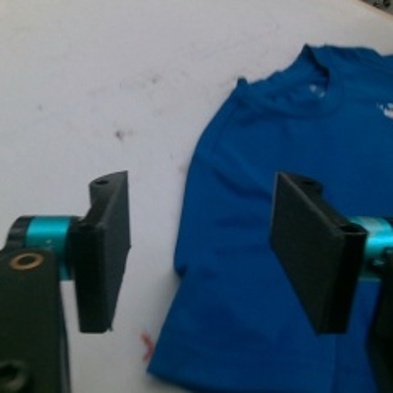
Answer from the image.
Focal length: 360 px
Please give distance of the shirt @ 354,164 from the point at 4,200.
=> The distance from the shirt @ 354,164 to the point at 4,200 is 23.7 cm.
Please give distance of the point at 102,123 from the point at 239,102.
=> The distance from the point at 102,123 to the point at 239,102 is 10.8 cm.
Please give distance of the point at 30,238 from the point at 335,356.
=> The distance from the point at 30,238 to the point at 335,356 is 15.2 cm.
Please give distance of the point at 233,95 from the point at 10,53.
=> The distance from the point at 233,95 to the point at 10,53 is 17.9 cm.
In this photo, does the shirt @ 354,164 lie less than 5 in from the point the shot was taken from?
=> no
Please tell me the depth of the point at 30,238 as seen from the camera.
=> The point at 30,238 is at a depth of 7.8 cm.
